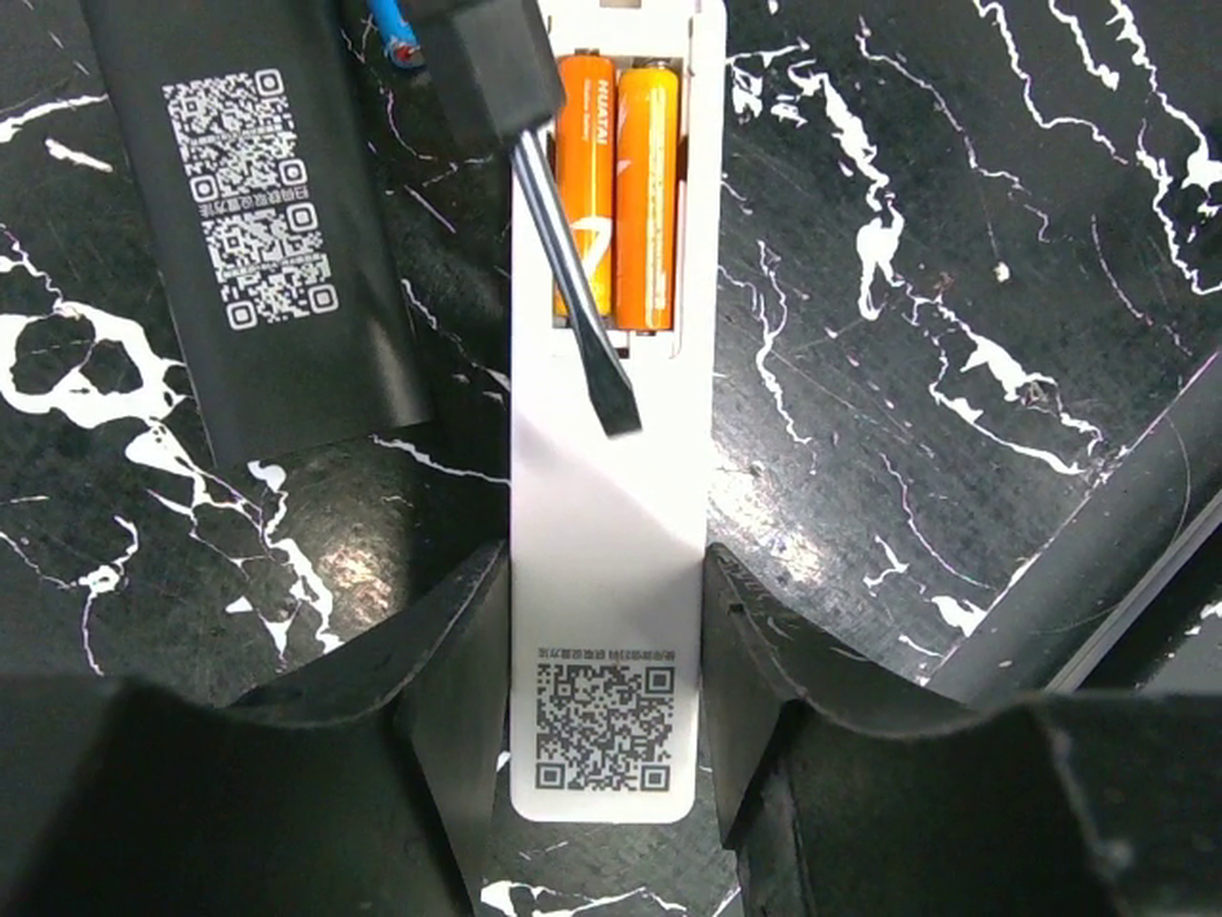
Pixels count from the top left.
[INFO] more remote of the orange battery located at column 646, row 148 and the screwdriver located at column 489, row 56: the orange battery
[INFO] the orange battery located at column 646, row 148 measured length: 4.2cm
